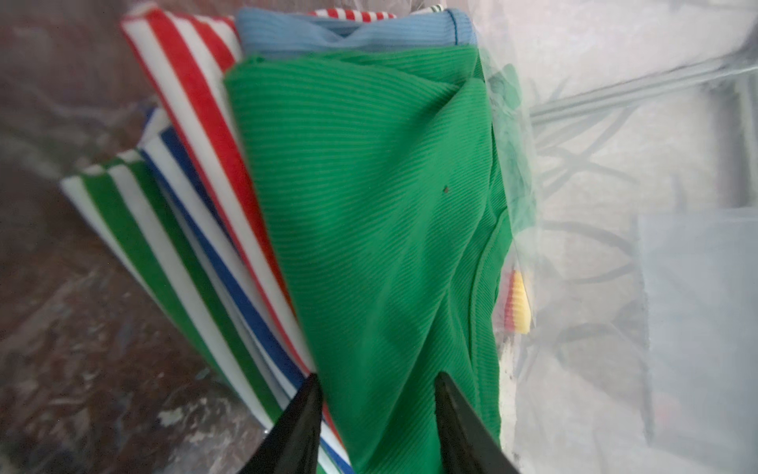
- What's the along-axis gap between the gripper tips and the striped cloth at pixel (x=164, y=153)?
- 0.6 centimeters forward.
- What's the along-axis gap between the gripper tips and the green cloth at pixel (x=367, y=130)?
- 2.6 centimeters forward.
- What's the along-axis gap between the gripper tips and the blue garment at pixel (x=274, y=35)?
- 2.2 centimeters forward.
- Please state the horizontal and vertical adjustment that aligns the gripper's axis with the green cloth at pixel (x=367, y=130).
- The gripper should go 0.3 centimeters left and 7.8 centimeters up.
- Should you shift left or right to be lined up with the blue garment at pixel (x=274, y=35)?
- It's left for the blue garment at pixel (x=274, y=35).
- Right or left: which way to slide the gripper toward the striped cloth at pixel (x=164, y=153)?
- That's left.
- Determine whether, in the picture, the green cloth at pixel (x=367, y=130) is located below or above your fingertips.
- The green cloth at pixel (x=367, y=130) appears above the fingertips in the picture.
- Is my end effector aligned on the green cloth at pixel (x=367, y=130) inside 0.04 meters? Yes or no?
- No.
